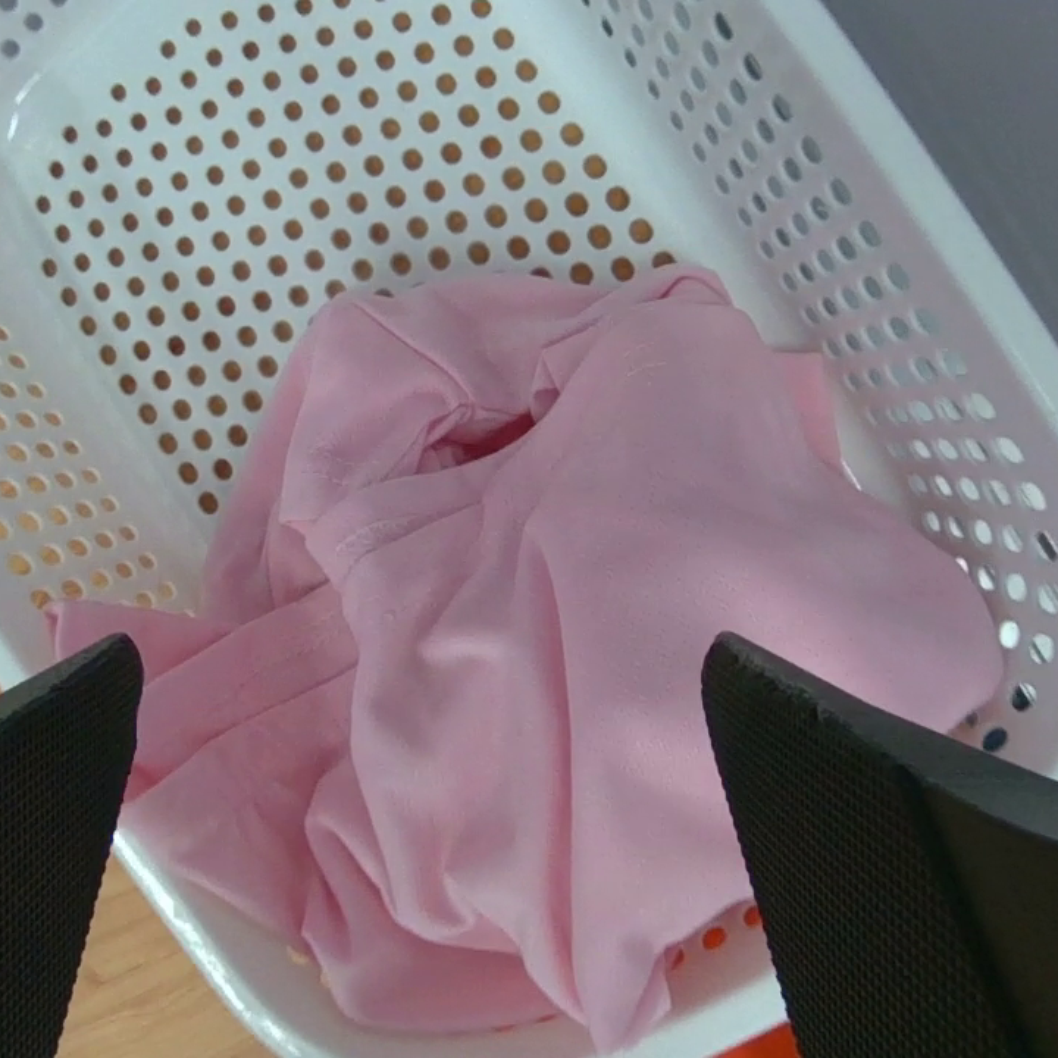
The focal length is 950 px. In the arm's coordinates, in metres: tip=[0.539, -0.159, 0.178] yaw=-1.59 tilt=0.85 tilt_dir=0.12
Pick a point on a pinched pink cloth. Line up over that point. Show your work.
Pinched pink cloth: pixel (542, 494)
Spot straight below the gripper: (483, 584)
Gap right in the picture: about 0.014 m
Gap up in the picture: about 0.021 m
Picture right, in the arm's axes = (cos(yaw), sin(yaw)) = (cos(-1.59), sin(-1.59)) = (-0.019, -1.000)
Picture up, in the arm's axes = (-sin(yaw), cos(yaw)) = (1.000, -0.019)
Move = gap right * picture right + gap up * picture up = 0.014 * (-0.019, -1.000) + 0.021 * (1.000, -0.019) = (0.021, -0.014) m
Target = tip + move = (0.539, -0.159) + (0.021, -0.014) = (0.560, -0.173) m
Distance to move = sqrt(0.021^2 + (-0.014)^2) = 0.025 m
Lined up to begin with (within 0.02 m)? 0.025 >= 0.02, so no
